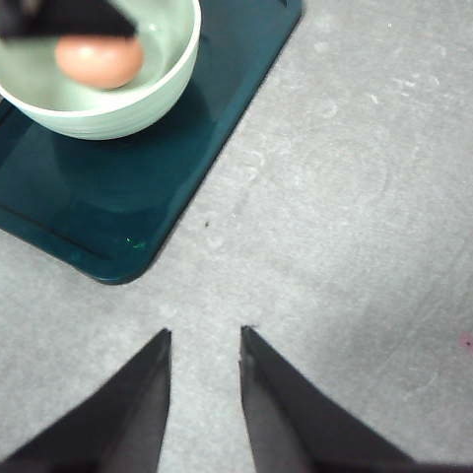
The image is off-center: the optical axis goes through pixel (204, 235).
Give the 3D coordinates of the brown egg relative to the camera origin, in centimeters, with the axis convention x right, y down, z forward. -> [-6.7, -11.0, 28.3]
